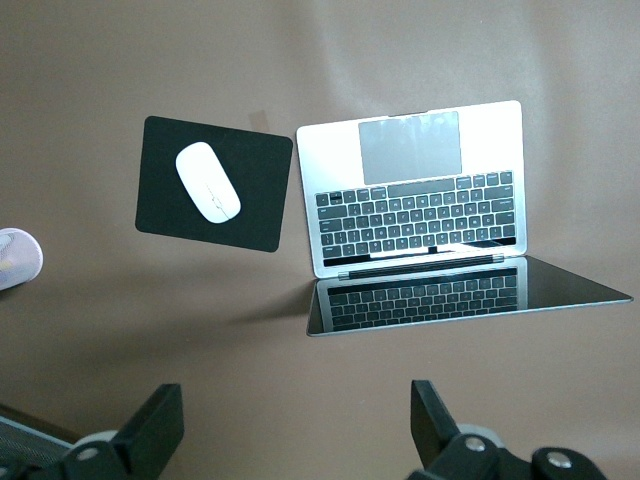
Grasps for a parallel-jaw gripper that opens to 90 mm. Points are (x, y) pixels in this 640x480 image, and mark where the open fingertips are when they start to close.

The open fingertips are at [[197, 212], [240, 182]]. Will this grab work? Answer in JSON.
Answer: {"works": true}

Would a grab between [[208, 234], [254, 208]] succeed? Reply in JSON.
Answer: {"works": false, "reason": "slips"}

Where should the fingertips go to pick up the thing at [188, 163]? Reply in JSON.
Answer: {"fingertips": [[186, 196], [234, 170]]}

